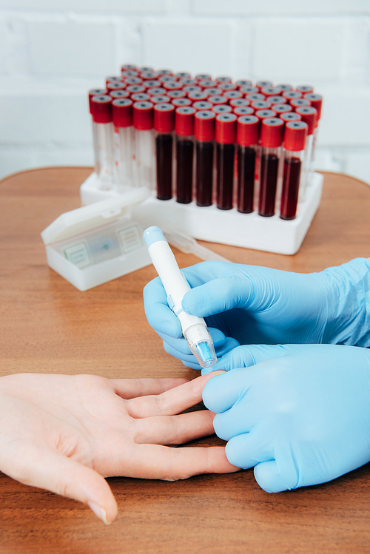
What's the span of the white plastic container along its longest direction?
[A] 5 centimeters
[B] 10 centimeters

B

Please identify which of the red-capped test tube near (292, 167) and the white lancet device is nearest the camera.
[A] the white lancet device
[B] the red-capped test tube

A

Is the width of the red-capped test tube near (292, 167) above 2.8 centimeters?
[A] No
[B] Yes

A

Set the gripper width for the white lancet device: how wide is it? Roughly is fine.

2 centimeters

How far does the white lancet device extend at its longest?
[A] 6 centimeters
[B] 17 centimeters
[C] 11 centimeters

C

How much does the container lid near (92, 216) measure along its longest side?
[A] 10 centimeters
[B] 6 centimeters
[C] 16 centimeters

A

